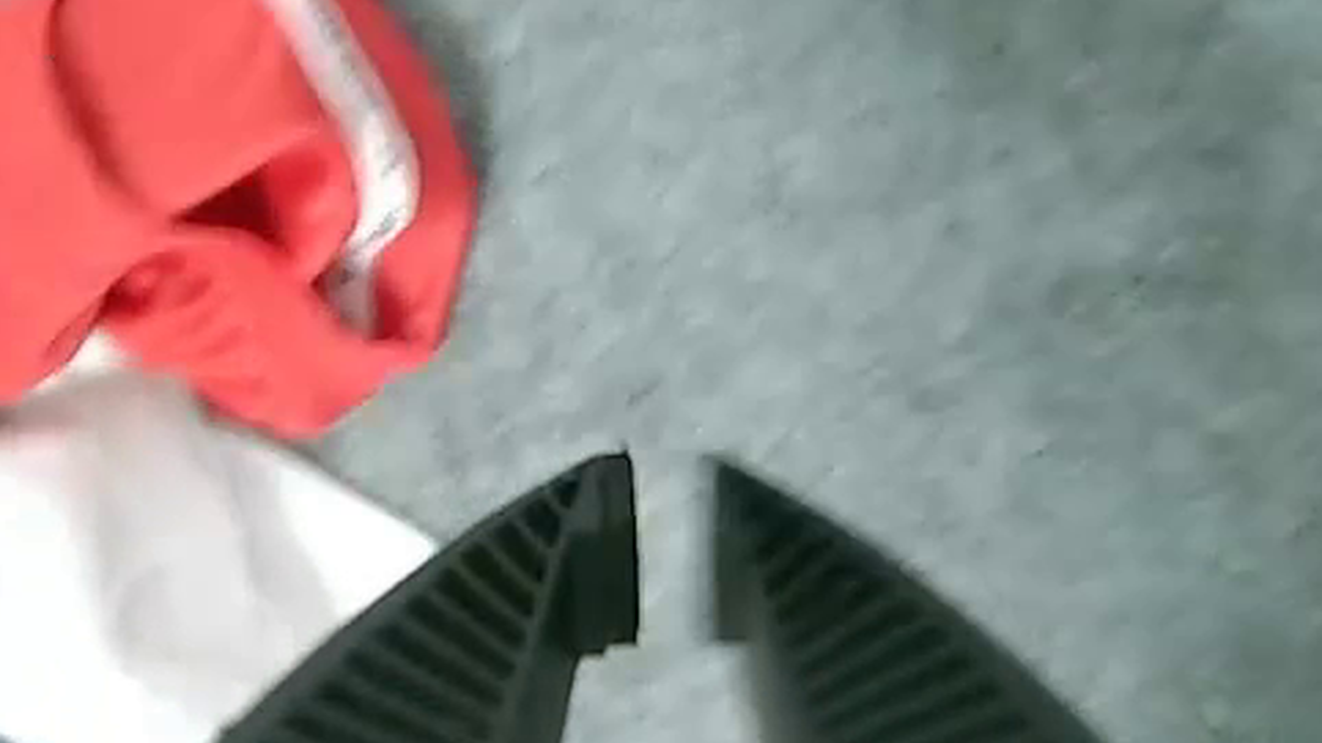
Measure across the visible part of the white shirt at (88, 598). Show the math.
Real size ~ 7.3 cm
Endpoints: (6, 741), (199, 409)
Size in the image = sqrt((199 - 6)**2 + (741 - 409)**2) = 384 px
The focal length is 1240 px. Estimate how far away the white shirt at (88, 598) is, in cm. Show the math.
Depth = focal length * real size / size in the image = 1240 * 7.3 / 384 = 23.6 cm
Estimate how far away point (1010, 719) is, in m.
0.09
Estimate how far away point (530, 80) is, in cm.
26.5
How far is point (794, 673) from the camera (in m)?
0.10
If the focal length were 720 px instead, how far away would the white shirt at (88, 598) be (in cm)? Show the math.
Depth = focal length * real size / size in the image = 720 * 7.3 / 384 = 13.7 cm
